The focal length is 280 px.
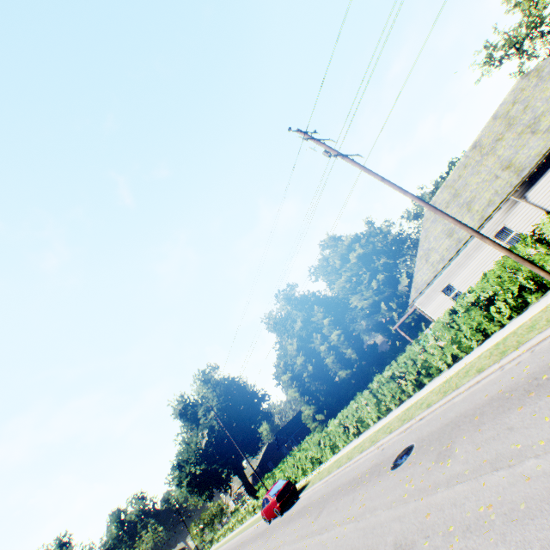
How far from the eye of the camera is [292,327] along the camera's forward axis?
64.2 m

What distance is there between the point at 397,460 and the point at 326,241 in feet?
161

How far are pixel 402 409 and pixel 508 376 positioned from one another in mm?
7601

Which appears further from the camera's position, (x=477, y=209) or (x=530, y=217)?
(x=477, y=209)

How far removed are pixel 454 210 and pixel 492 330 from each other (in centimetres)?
1268

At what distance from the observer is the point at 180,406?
50781mm

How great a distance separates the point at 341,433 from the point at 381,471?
10.2 meters

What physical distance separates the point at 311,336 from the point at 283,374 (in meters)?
16.6

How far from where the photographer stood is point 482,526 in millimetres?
4102

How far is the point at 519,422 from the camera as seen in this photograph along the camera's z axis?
210 inches

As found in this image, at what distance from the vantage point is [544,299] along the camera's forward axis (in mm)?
9242

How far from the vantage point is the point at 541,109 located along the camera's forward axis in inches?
617

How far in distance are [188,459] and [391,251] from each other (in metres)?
49.5

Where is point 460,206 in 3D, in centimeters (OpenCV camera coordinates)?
(1340, -494, 1989)

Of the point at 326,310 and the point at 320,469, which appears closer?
the point at 320,469

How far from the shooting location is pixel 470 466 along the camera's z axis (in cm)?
553

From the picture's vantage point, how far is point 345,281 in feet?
175

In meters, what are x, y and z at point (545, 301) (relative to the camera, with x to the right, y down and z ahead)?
(8.88, 0.86, 9.04)

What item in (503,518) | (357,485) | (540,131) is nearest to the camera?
(503,518)

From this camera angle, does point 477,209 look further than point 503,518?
Yes

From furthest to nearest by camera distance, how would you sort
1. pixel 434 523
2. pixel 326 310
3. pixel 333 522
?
1. pixel 326 310
2. pixel 333 522
3. pixel 434 523

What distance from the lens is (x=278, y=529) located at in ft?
53.3

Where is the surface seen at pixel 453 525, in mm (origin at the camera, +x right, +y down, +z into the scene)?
(2996, 4210, 4621)
